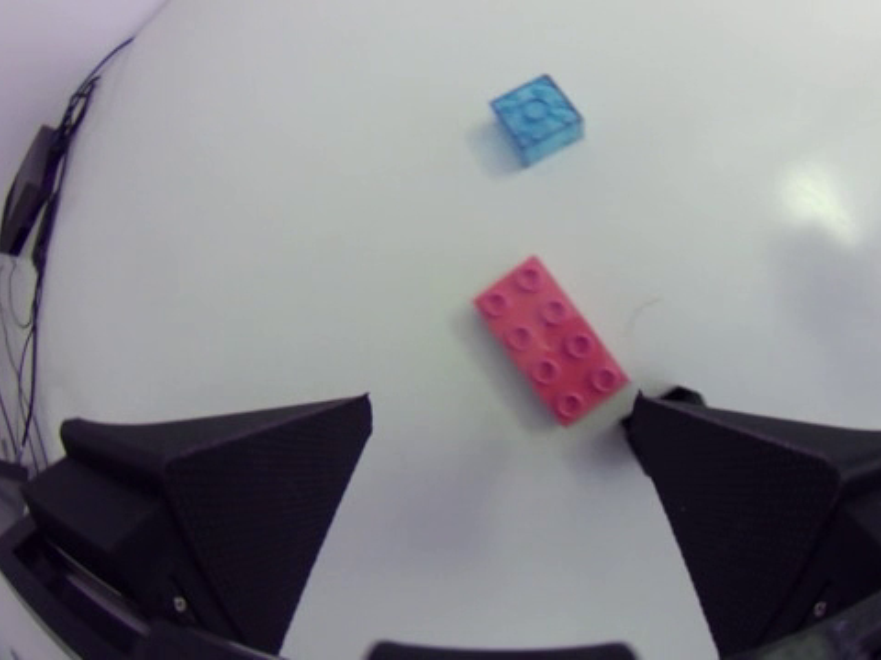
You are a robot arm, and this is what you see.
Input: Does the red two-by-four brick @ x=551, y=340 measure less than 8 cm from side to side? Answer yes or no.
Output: yes
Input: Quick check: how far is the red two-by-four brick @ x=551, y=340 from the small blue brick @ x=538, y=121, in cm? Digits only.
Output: 9.3
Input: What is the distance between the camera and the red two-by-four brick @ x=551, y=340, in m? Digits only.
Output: 0.154
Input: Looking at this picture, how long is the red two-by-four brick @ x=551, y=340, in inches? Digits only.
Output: 2.4
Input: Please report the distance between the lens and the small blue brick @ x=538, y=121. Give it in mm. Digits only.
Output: 168
